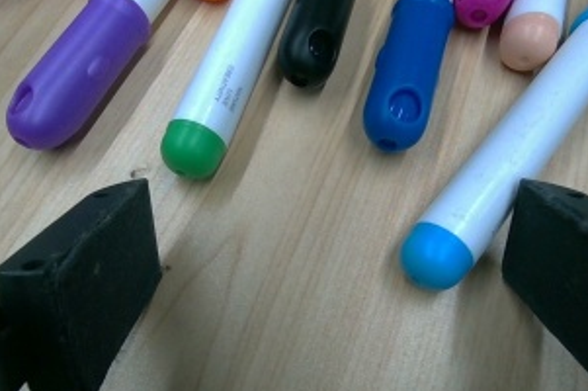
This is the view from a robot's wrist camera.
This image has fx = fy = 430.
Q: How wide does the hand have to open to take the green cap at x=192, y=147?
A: 0.014 metres
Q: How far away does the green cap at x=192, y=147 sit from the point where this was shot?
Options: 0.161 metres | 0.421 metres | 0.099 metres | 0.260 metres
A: 0.099 metres
